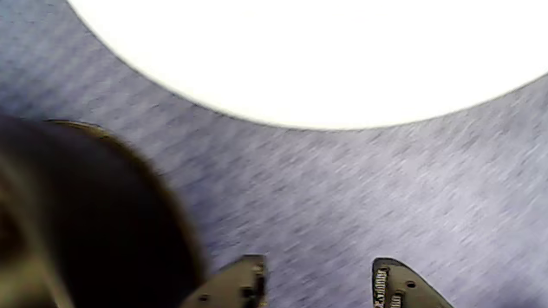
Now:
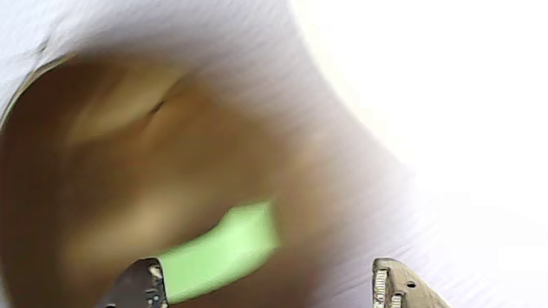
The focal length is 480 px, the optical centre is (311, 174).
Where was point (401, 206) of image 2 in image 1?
[340, 71]
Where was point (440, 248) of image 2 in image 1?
[409, 103]
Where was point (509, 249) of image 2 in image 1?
[501, 75]
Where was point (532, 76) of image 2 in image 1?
out of view
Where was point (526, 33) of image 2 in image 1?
out of view
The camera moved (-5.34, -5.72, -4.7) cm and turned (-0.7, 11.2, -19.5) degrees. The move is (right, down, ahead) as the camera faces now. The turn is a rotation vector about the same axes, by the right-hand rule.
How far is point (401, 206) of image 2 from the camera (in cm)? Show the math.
Match in image 1: (340, 71)
Lens distortion: small
Without the rotation = (340, 71) rotated by (0.7, -11.2, 19.5) degrees = (282, 65)
Parallax in y = 65 - 206 = -141 px
Pixels from centre = 65 - 174 = -109 px
Depth = (focal length * move down - pixels from centre * move ahead) / parallax = (480 * (-5.72) - (-109) * (-4.7)) / (-141) = (-2745.6 - 512.3) / (-141) = -3257.9 / (-141) = 23.1 cm
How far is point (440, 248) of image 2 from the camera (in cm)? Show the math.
Match in image 1: (409, 103)
Lens distortion: too large to triangulate
Estimated depth: about 22.6 cm
